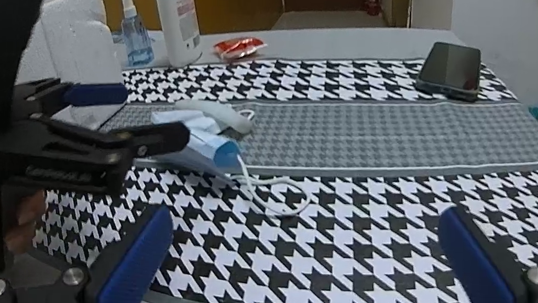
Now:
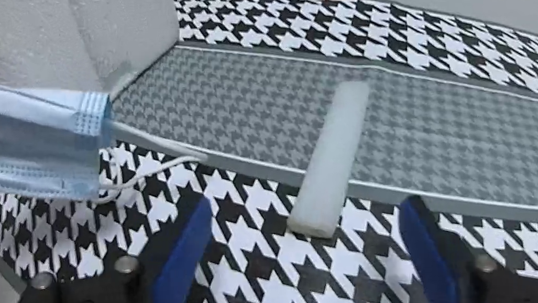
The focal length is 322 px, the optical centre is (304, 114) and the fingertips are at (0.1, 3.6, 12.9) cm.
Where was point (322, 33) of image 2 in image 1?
[222, 87]
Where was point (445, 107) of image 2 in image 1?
[299, 120]
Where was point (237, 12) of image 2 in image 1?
[167, 80]
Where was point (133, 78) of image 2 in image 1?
[97, 127]
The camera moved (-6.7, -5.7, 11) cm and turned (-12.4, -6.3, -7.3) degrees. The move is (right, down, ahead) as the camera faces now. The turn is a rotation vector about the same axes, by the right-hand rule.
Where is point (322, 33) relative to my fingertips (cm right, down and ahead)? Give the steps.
Same point in image 1: (222, 87)
Lens distortion: too large to triangulate
Estimated depth ≈ 28.1 cm
Right of the camera ≈ 1.6 cm
Down from the camera ≈ -7.3 cm
Offset = (right, down, depth) − fingertips = (1.6, -7.3, 28.1) − (0.1, 3.6, 12.9) = (1.5, -10.9, 15.2) cm
Between the fingers? no
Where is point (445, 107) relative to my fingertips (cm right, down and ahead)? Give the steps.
Same point in image 1: (299, 120)
Lens distortion: too large to triangulate
Estimated depth ≈ 20.5 cm
Right of the camera ≈ 9.6 cm
Down from the camera ≈ -0.5 cm
Offset = (right, down, depth) − fingertips = (9.6, -0.5, 20.5) − (0.1, 3.6, 12.9) = (9.5, -4.1, 7.6) cm
Between the fingers? no
